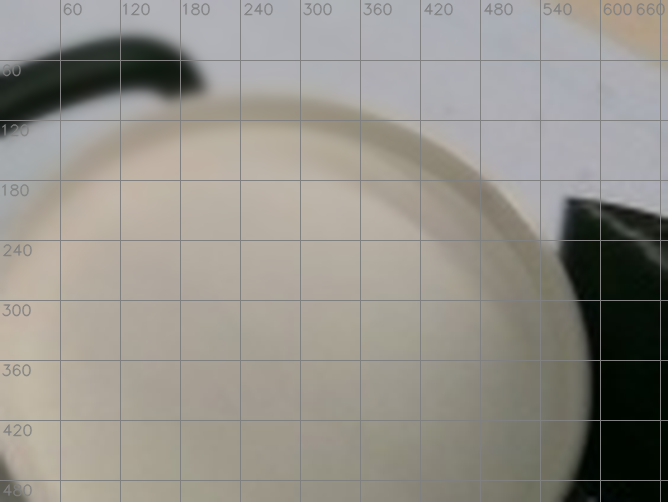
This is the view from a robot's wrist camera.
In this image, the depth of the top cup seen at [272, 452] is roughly 85 millimeters.
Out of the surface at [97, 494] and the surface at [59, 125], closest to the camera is the surface at [97, 494].
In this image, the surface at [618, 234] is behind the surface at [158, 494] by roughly 22 millimeters.
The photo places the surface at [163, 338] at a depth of 89 millimeters.
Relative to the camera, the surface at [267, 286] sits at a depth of 93 millimeters.
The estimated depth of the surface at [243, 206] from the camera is 97 millimeters.
